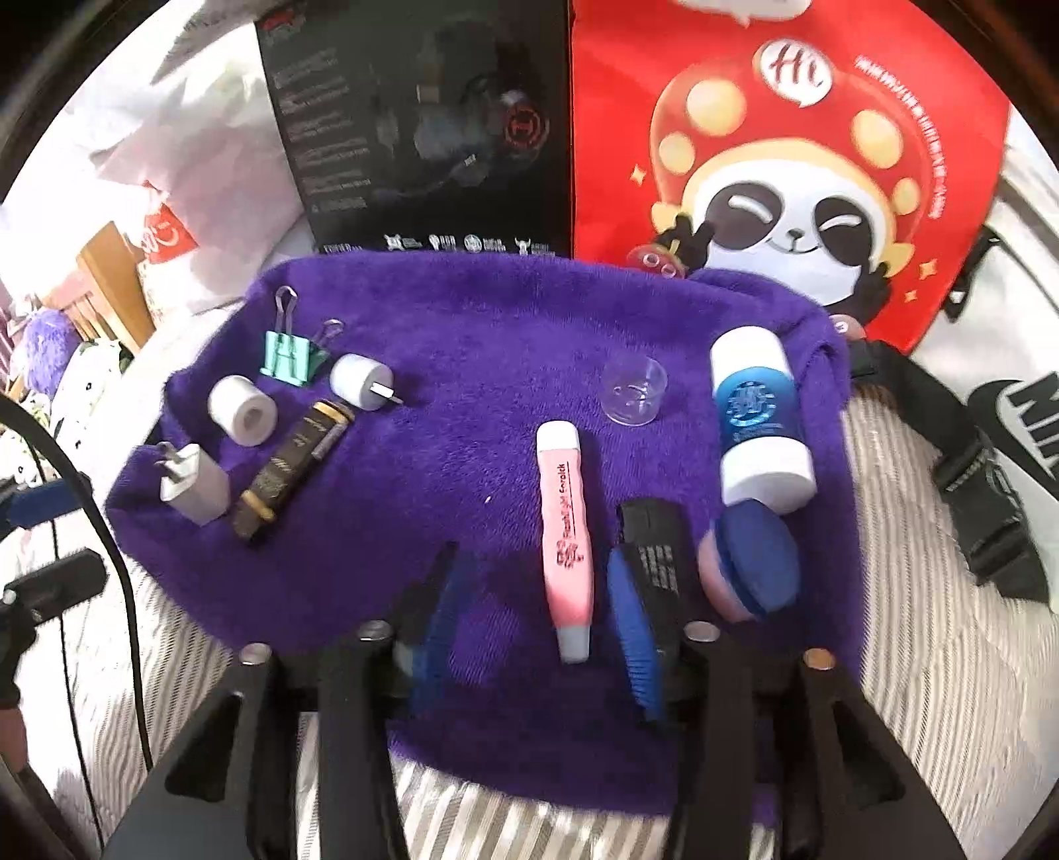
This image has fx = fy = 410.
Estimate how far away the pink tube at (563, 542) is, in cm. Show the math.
Actual size ≈ 1.6 cm
Endpoints: (541, 544), (590, 540)
Size in pixels = √((590 - 541)² + (544 - 540)²) = 49 px
Depth = focal length · actual size / size in pixels = 410 · 1.6 / 49 = 13.4 cm
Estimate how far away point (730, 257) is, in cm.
17.4
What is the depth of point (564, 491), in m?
0.142
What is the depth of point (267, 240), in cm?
24.4
